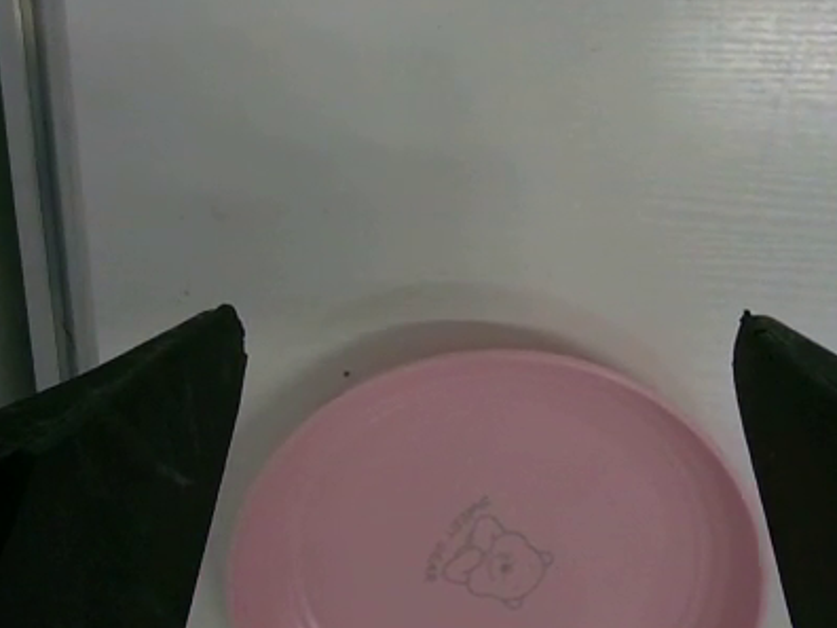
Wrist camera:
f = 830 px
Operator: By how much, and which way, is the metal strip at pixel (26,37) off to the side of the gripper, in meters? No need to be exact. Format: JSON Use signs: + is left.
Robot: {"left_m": 0.16}
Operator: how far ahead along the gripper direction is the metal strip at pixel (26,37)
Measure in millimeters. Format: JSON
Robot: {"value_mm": 151}
